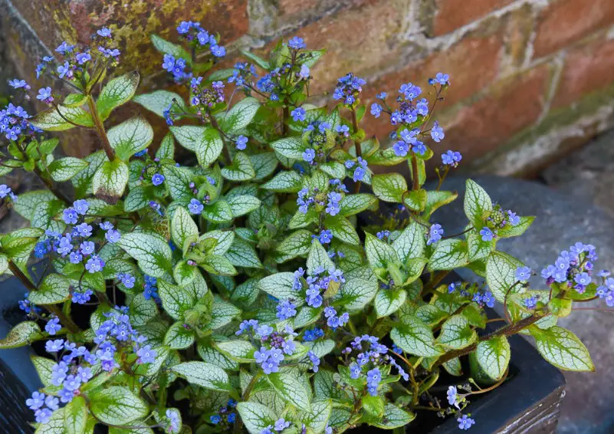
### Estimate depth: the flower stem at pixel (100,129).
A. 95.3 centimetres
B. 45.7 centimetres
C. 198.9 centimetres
A

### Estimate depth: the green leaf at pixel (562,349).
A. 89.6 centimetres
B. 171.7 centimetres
A

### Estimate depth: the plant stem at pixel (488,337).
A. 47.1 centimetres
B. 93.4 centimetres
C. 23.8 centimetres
B

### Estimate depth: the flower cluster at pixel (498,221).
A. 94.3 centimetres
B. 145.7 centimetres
A

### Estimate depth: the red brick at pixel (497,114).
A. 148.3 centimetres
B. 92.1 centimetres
A

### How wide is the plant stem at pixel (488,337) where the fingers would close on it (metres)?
0.004 metres

